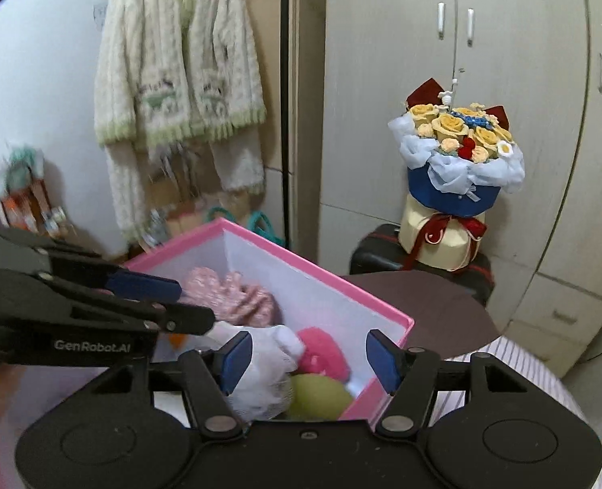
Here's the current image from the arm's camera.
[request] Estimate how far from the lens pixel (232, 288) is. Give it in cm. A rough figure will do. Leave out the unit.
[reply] 25
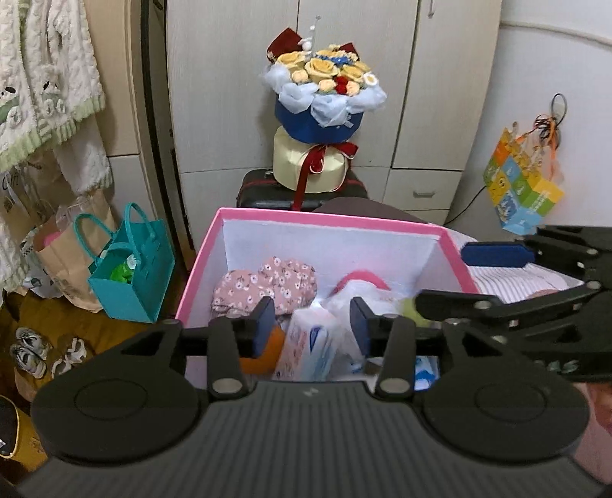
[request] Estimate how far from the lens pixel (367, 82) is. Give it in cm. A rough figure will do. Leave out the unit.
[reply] 53
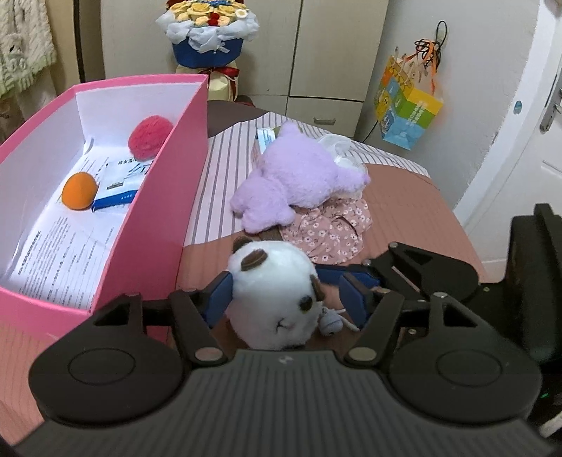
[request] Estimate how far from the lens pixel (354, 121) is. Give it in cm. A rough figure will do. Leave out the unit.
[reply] 111
